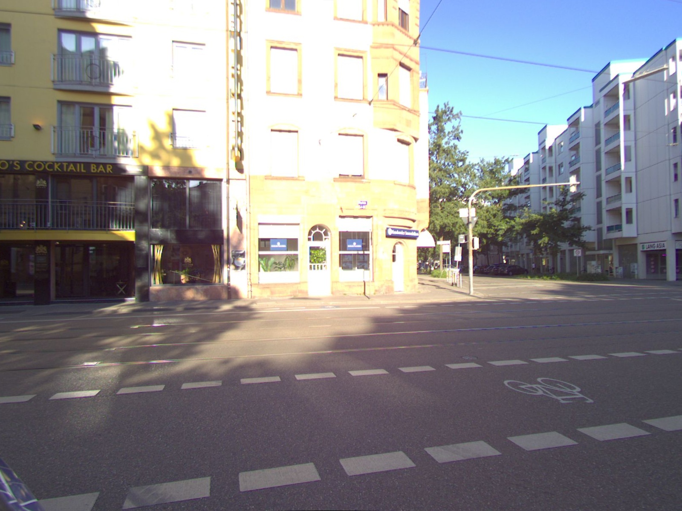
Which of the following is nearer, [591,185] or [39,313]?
[39,313]

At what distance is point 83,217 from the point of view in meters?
16.4

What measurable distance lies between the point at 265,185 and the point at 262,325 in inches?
352

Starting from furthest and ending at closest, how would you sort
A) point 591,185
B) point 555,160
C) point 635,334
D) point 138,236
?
point 555,160
point 591,185
point 138,236
point 635,334

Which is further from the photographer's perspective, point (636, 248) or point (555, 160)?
point (555, 160)

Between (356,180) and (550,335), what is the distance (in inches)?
470

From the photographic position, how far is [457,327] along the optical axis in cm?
974

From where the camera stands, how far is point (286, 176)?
18.5 metres

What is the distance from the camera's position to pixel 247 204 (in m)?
17.7

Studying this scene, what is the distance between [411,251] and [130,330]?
1420 centimetres

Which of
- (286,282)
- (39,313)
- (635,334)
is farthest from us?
(286,282)

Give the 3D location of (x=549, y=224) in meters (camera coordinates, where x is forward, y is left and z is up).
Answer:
(43.12, -20.82, 3.05)

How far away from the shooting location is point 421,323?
10.5 metres

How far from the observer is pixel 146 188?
16.7 meters

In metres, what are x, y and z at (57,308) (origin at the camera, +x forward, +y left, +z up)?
(15.24, 10.34, -1.87)

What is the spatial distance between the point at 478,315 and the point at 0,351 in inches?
431

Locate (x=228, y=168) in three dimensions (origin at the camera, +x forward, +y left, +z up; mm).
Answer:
(17450, 4661, 3491)

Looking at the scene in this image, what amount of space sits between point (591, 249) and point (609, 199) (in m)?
4.91

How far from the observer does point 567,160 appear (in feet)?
168

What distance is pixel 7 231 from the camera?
15.6m

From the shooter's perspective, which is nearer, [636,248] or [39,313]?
[39,313]

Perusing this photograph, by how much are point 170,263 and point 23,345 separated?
12.9 meters

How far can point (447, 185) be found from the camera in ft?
173
